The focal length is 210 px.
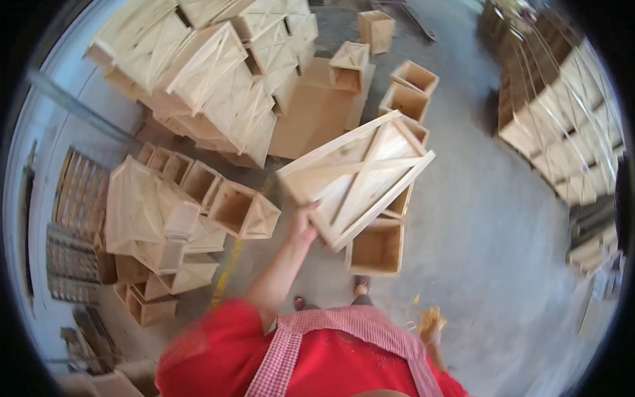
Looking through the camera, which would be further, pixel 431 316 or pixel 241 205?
pixel 241 205

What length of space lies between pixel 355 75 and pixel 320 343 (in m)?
1.65

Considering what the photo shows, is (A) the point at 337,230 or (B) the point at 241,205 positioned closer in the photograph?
(A) the point at 337,230

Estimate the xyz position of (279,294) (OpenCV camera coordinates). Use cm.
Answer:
(-8.3, 20.9, 41.2)

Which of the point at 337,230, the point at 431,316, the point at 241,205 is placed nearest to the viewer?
the point at 337,230

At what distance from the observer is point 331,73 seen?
52.92 inches

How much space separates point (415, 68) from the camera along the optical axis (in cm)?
101.7

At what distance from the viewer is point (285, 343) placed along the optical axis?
7.95 inches

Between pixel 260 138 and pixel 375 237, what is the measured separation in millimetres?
978

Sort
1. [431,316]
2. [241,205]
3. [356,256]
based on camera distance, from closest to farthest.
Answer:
[431,316], [241,205], [356,256]

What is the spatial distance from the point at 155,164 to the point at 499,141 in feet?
8.64

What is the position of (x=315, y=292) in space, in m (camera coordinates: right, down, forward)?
(-0.009, 0.564, 1.155)

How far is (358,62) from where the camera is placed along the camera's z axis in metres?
1.26

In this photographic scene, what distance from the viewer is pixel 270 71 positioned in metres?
1.07

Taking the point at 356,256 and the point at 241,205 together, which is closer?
the point at 241,205

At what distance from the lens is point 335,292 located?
113.0 cm

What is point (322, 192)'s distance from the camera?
514mm

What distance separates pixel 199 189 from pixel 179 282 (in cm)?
55.7

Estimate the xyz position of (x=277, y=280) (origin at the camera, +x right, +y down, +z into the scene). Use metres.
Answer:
(-0.087, 0.180, 0.423)

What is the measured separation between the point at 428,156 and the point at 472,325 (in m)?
1.51

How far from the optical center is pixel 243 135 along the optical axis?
1100mm

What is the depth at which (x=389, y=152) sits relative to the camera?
0.57m

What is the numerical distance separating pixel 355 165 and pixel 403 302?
1.02m
